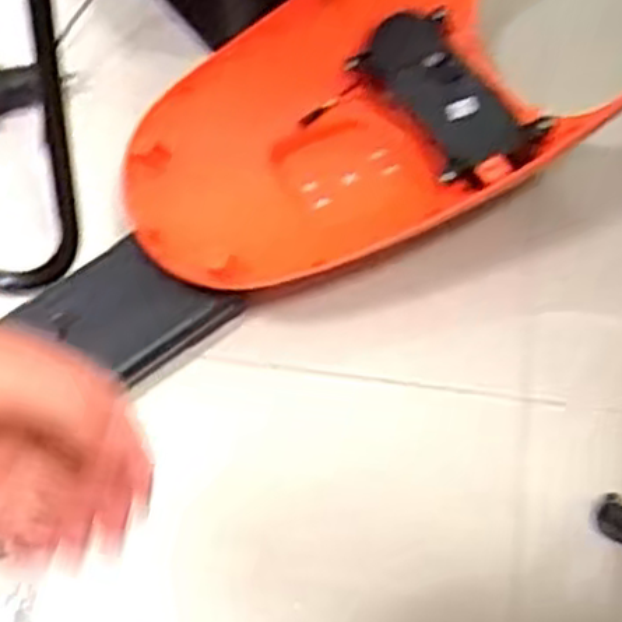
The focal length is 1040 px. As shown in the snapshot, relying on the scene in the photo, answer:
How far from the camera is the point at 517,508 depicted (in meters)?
0.862

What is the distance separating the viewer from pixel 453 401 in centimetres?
86.6

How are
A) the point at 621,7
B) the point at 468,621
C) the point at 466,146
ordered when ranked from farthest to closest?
the point at 621,7 > the point at 466,146 > the point at 468,621

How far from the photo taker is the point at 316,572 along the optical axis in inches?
34.60

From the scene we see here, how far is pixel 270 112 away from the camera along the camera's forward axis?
94.0cm

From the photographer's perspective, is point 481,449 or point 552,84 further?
point 552,84

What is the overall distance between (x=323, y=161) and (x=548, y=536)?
1.274 ft

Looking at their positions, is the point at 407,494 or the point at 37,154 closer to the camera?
the point at 407,494

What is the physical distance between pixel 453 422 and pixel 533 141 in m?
0.245

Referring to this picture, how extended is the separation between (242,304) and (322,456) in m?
0.147

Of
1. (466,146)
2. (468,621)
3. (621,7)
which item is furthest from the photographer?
(621,7)

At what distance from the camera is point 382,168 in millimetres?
978

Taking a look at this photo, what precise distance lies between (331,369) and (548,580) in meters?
0.246

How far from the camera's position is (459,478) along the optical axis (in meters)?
0.871

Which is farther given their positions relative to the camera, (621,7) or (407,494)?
(621,7)

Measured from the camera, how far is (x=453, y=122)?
0.932 m

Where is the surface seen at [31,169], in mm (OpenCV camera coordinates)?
(-269, -136, 987)

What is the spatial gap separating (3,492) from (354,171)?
661 millimetres

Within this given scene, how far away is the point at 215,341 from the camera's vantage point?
35.44 inches

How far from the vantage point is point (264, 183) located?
3.167ft

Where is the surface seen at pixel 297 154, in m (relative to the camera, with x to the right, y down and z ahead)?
(-0.014, -0.145, 0.967)

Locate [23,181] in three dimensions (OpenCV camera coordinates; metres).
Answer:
(-0.279, -0.126, 0.993)

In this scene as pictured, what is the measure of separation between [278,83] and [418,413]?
0.318 metres
